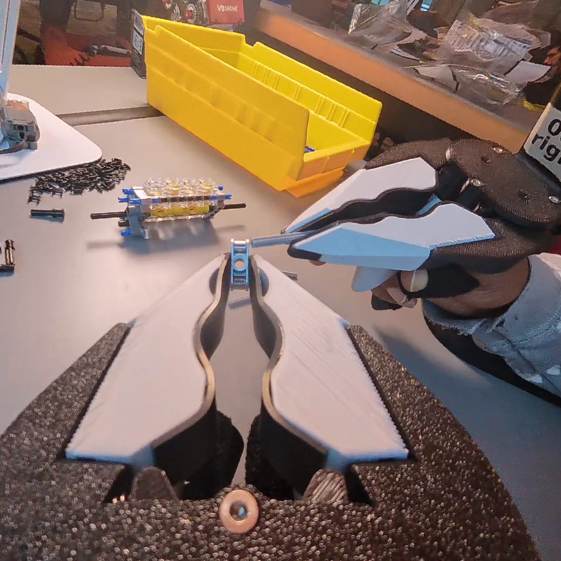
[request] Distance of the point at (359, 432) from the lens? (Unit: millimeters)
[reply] Depth: 69 mm.
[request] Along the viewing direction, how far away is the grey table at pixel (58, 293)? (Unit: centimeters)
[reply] 21.8 cm, roughly.
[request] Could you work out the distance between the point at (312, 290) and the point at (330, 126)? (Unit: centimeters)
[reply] The distance is about 35.3 cm.
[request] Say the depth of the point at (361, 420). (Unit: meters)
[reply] I'd estimate 0.071 m.
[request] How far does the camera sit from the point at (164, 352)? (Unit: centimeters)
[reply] Roughly 8.3 cm.
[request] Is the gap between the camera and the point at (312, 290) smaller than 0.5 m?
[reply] yes
